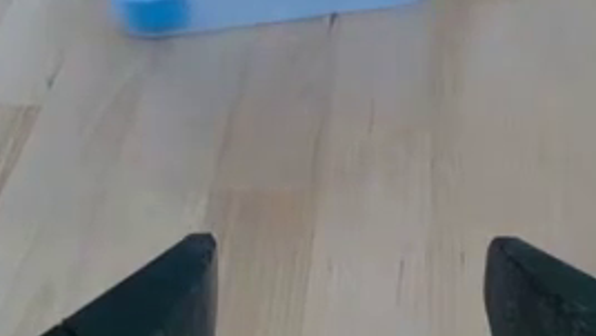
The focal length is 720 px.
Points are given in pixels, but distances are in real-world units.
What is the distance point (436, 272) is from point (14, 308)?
6.56 inches

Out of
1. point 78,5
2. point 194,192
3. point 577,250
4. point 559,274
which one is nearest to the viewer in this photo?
point 559,274

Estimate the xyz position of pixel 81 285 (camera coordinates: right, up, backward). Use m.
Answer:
(-0.087, -0.047, -0.287)

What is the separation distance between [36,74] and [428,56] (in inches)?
7.90

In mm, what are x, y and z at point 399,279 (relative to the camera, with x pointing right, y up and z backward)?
(40, -43, -283)

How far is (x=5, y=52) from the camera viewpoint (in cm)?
38.0

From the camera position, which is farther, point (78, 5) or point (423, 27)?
point (78, 5)

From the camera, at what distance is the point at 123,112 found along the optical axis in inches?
13.70

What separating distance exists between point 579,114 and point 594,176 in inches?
1.44

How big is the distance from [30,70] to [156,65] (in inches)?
2.63

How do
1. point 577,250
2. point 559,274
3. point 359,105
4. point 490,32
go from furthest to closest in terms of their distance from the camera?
point 490,32, point 359,105, point 577,250, point 559,274

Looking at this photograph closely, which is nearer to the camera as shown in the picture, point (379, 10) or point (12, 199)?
point (12, 199)

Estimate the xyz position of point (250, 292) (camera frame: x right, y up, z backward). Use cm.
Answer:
(-1.9, -4.8, -28.2)

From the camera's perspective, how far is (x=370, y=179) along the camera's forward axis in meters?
0.315

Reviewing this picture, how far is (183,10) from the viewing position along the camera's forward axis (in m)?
0.367

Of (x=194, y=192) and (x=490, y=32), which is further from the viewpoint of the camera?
(x=490, y=32)

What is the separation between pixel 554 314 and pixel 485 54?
29.6 cm

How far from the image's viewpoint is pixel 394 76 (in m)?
0.355

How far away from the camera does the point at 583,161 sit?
1.037ft

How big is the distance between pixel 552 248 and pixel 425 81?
105mm

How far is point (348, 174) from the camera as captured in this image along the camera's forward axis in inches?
12.50

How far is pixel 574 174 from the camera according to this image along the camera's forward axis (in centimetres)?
31.2

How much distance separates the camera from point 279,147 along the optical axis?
0.329 metres
